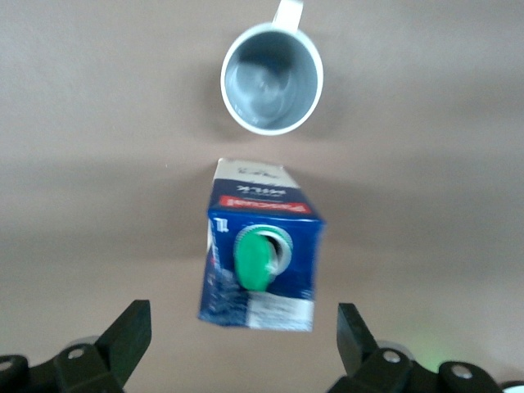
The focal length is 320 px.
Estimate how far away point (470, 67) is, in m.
0.353
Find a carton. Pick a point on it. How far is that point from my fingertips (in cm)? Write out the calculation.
Where the fingertips would meet: pixel (244, 319), depth ≈ 16.4 cm
Carton: pixel (264, 232), depth ≈ 17.7 cm
Forward = object depth - fingertip depth = 17.7 - 16.4 = 1.3 cm
Right of the fingertips ≈ 1.0 cm
Down from the fingertips ≈ -4.4 cm
Straight-line distance = √(forward² + right² + down²) = √(1.3² + 1.0² + (-4.4)²) = 4.7 cm
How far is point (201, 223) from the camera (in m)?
0.384
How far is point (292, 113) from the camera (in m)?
0.308
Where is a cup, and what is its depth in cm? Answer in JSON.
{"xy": [272, 77], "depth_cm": 33.7}
